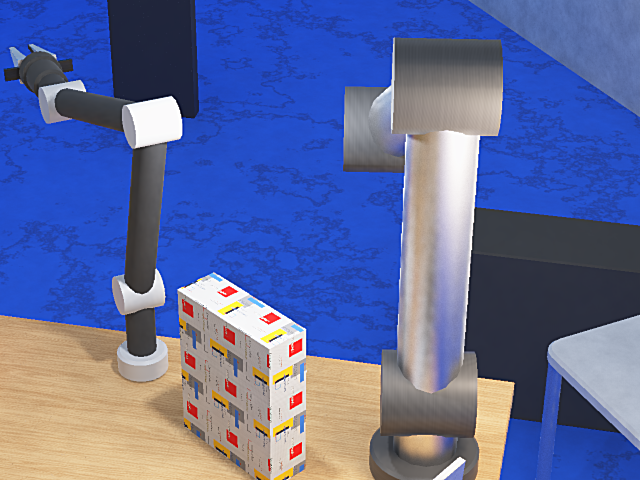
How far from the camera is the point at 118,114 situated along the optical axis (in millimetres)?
1861

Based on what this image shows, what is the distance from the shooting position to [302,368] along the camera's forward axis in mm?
1842

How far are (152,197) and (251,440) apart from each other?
32.8cm

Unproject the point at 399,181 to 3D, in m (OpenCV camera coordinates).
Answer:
(0.223, -0.164, 4.242)

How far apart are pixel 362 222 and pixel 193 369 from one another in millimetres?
2147

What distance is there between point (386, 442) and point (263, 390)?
0.198 m

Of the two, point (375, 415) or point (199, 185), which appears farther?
point (199, 185)

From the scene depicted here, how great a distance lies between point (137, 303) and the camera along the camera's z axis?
6.627ft

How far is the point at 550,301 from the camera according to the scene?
3154 millimetres

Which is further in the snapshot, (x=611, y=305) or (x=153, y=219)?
(x=611, y=305)

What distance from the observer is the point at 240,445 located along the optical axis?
1911 mm

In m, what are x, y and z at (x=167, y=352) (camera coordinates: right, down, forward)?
(-0.212, 0.156, 2.098)

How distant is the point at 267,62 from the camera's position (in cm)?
490.8

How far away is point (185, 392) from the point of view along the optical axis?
1.967m

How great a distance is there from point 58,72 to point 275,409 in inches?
26.10

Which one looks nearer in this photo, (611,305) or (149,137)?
(149,137)

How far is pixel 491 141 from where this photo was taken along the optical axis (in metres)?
4.452
